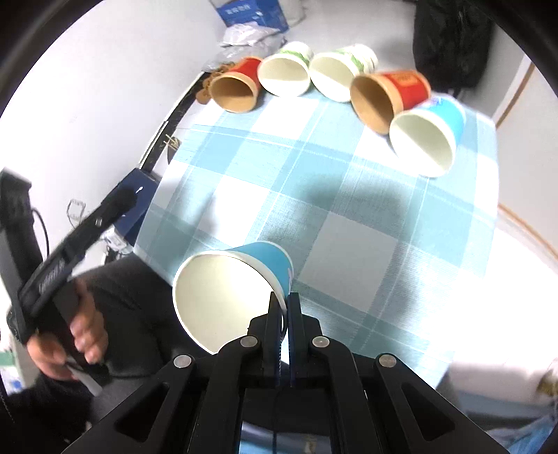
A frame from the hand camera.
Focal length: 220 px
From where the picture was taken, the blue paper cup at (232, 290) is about 16.0 cm away.
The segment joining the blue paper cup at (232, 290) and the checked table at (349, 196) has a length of 14.3 cm.
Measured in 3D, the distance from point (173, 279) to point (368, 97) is 33.6 cm.
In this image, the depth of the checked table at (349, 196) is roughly 20.7 cm.
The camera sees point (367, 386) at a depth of 6.2 cm.
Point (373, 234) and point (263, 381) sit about 16.9 cm from each other.
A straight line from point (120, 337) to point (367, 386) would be 28.3 cm long.
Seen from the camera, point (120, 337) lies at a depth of 19.6 cm.
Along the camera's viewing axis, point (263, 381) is 6.4 cm out.
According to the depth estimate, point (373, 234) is 19.3 cm from the camera.
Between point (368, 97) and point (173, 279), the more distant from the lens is point (173, 279).
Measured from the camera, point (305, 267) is 20.7 cm away.
